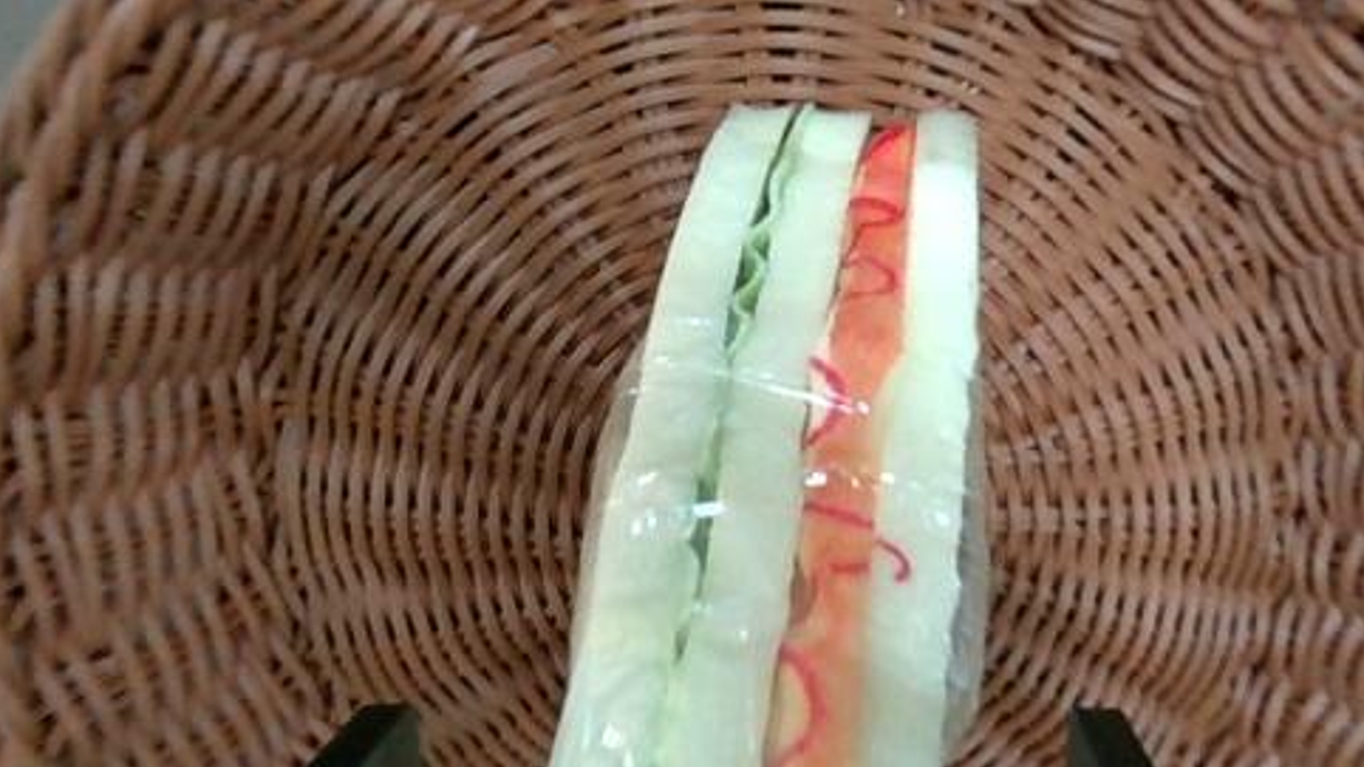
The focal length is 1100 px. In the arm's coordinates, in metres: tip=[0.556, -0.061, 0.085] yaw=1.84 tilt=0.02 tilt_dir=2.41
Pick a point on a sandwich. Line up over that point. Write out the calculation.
Sandwich: at (782, 584)
Where the gripper would land: (752, 725)
Gap right in the picture ≈ 0.005 m
Gap up in the picture ≈ 0.027 m
Picture right, in the arm's axes = (cos(yaw), sin(yaw)) = (cos(1.84), sin(1.84)) = (-0.266, 0.964)
Picture up, in the arm's axes = (-sin(yaw), cos(yaw)) = (-0.964, -0.266)
Move = gap right × picture right + gap up × picture up = 0.005 × (-0.266, 0.964) + 0.027 × (-0.964, -0.266) = (-0.027, -0.002) m
New position = tip + move = (0.556, -0.061) + (-0.027, -0.002) = (0.529, -0.063) m
Distance to move = √((-0.027)² + (-0.002)²) = 0.027 m
Lined up already (within 0.02 m)? 0.027 ≥ 0.02, so no
